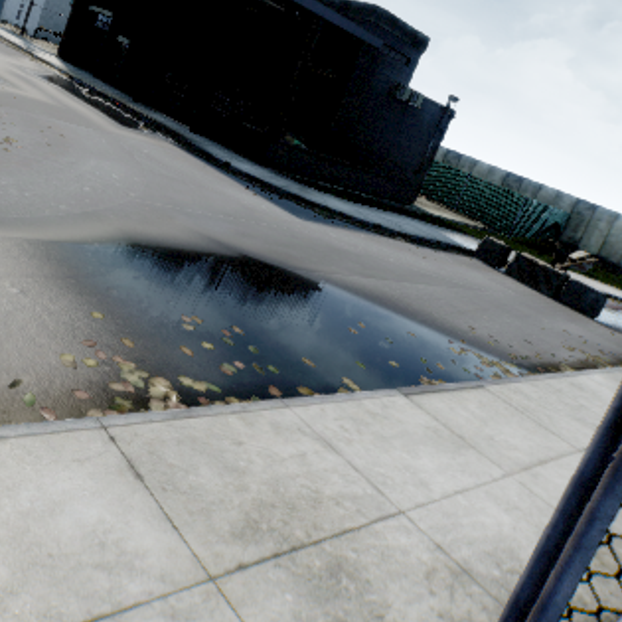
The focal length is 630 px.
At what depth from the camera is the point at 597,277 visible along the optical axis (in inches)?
1287

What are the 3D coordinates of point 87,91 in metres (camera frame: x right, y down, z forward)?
(-9.13, -8.99, 24.28)

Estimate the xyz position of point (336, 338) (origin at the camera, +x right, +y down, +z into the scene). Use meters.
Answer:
(0.33, 0.31, 8.72)

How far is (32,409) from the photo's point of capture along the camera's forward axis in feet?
15.2

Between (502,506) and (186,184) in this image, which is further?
(186,184)

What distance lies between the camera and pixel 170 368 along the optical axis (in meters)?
6.05

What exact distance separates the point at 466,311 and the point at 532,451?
662 centimetres

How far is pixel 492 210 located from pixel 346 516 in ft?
109

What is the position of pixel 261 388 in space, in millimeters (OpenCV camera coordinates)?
(-504, 713, 6455)

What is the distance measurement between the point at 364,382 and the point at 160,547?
4277 millimetres

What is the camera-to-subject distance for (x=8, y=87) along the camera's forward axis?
57.5ft

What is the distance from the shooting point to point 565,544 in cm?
193

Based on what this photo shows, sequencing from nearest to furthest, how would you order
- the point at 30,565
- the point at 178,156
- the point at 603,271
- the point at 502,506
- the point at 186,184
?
the point at 30,565
the point at 502,506
the point at 186,184
the point at 178,156
the point at 603,271

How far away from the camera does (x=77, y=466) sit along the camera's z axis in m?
3.99

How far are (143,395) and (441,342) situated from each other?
20.6 feet

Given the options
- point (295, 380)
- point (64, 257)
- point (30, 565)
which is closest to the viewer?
point (30, 565)

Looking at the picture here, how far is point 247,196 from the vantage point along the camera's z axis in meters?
16.2

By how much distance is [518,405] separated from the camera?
8.52 m

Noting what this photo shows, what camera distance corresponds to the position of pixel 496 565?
4963 mm

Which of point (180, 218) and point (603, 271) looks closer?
point (180, 218)

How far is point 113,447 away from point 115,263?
4.11 meters

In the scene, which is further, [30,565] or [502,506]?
[502,506]

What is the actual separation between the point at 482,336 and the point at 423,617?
27.8 feet
